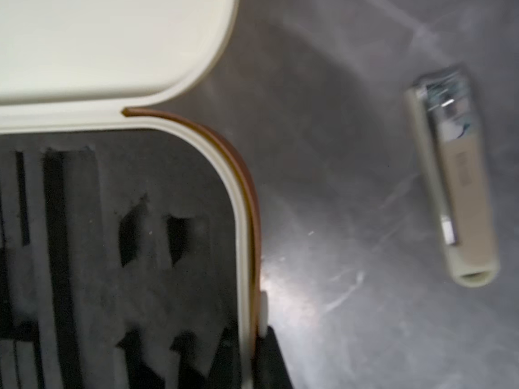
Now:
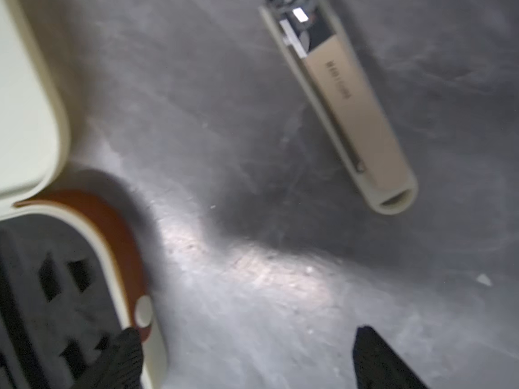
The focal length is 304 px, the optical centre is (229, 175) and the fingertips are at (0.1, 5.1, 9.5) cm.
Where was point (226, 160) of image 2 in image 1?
[335, 198]
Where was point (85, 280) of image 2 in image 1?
[181, 249]
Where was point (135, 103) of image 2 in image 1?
[271, 129]
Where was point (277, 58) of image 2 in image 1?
[407, 131]
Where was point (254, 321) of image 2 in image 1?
[315, 338]
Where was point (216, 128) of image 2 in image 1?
[335, 170]
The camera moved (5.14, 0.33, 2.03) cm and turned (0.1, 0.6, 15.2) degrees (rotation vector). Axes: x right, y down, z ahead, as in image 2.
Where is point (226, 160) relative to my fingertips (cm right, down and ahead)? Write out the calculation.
Match in image 1: (335, 198)
Lens distortion: small
Without the rotation = (335, 198) rotated by (-0.1, -0.6, -15.2) degrees = (334, 170)
Parallax in x = 334 - 226 = 108 px
Pixels from centre = 334 - 229 = 105 px
Depth = (focal length * move right - pixels from centre * move ahead) / parallax = (304 * 5.14 - 105 * 2.03) / 108 = (1562.56 - 213.15) / 108 = 1349.41 / 108 = 12.5 cm
Right of the camera = (x - centre x) * depth / focal length = (226 - 229) * 12.5 / 304 = -0.1 cm
Down from the camera = (y - centre y) * depth / focal length = (160 - 175) * 12.5 / 304 = -0.6 cm
From the fingertips = (right, down, depth) - fingertips = (-0.1, -0.6, 12.5) - (0.1, 5.1, 9.5) = (-0.2, -5.7, 3.0) cm
If I closed now, would that point be between the fingertips? no
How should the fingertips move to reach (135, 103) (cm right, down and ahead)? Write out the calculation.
Match in image 1: (271, 129)
Lens distortion: small
Without the rotation = (271, 129) rotated by (-0.1, -0.6, -15.2) degrees = (254, 121)
Parallax in x = 254 - 135 = 119 px
Pixels from centre = 254 - 229 = 25 px
Depth = (focal length * move right - pixels from centre * move ahead) / parallax = (304 * 5.14 - 25 * 2.03) / 119 = (1562.56 - 50.75) / 119 = 1511.81 / 119 = 12.7 cm
Right of the camera ~ -4.0 cm
Down from the camera ~ -2.8 cm
From the fingertips = (right, down, depth) - fingertips = (-4.0, -2.8, 12.7) - (0.1, 5.1, 9.5) = (-4.1, -7.9, 3.2) cm
If I closed now, would that point be between the fingertips? no
